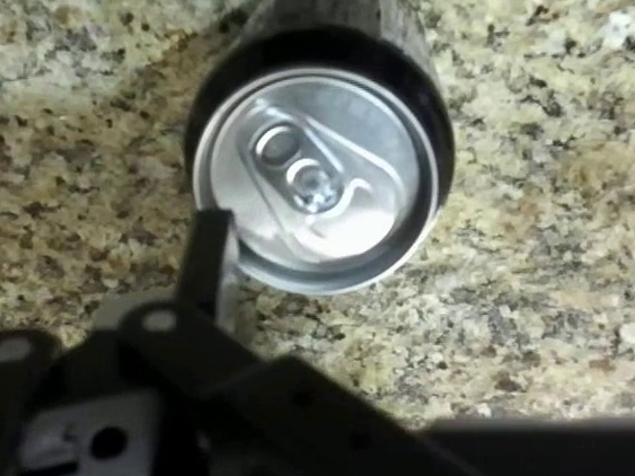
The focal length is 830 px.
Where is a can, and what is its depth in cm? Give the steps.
Pixel: (320, 131)
Edges: (188, 169), (442, 96)
Apparent size = √((442 − 188)² + (169 − 96)²) = 264 px
Physical size ≈ 5.9 cm
Distance from the camera = focal length × physical size / apparent size = 830 × 5.9 / 264 = 18.5 cm
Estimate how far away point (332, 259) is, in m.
0.191
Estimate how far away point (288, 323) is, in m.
0.336
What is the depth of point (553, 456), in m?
0.092
